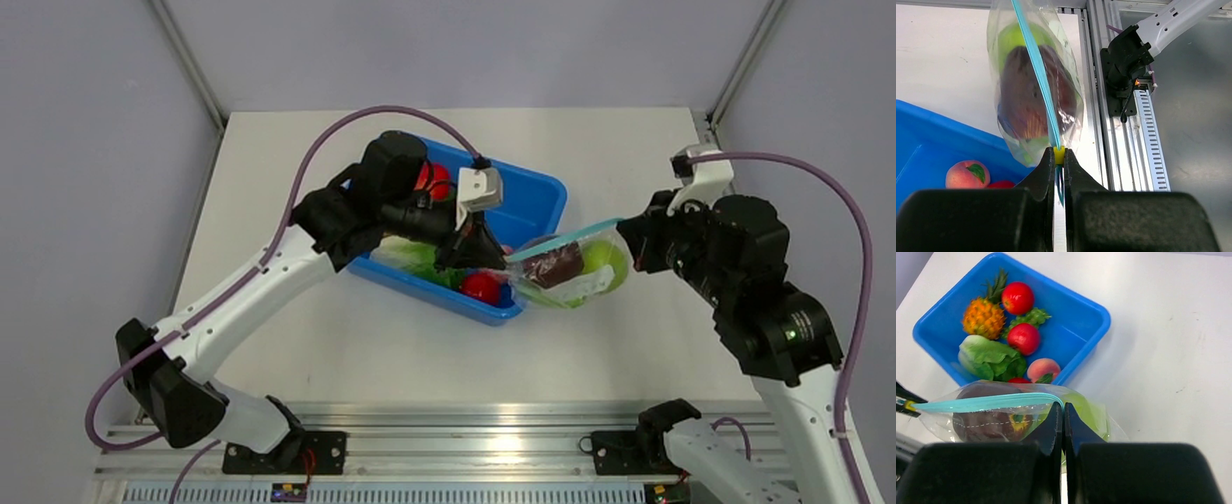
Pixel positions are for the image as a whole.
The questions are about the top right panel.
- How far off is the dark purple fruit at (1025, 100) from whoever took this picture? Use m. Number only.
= 0.166
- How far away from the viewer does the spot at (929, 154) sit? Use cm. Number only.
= 41.7
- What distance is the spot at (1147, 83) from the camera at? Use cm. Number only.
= 54.6
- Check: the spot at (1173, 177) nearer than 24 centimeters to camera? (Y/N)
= N.
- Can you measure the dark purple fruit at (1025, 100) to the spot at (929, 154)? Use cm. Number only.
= 35.9
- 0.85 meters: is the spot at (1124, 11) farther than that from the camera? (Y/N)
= N.
